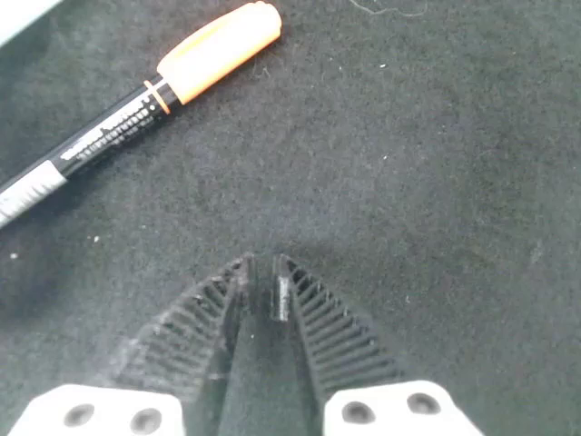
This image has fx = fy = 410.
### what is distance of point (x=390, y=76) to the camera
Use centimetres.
14.7

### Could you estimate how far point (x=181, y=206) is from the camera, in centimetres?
13.7

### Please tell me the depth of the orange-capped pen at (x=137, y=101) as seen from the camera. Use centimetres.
12.8

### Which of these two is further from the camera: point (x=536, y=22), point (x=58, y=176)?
point (x=536, y=22)

